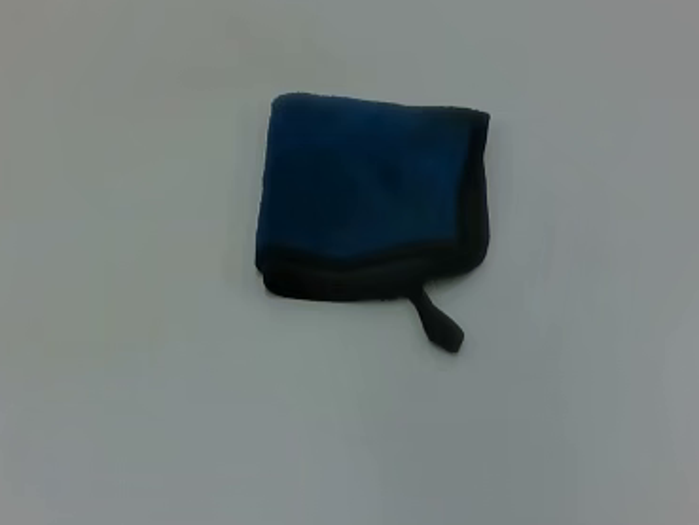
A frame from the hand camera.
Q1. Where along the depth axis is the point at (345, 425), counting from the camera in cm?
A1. approximately 53.0 cm

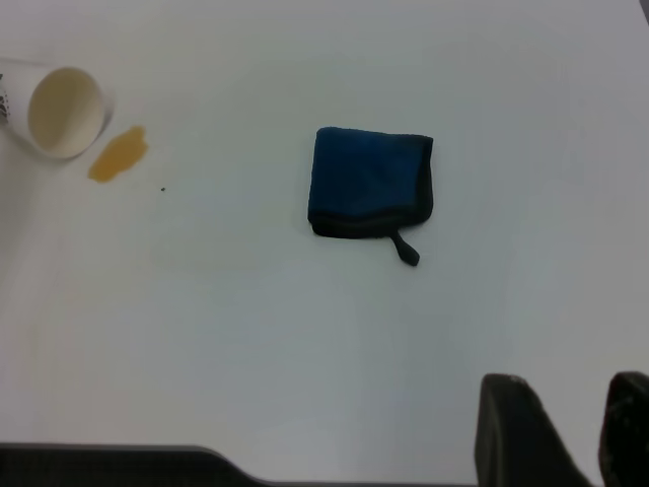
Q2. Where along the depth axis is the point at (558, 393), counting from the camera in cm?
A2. approximately 48.7 cm

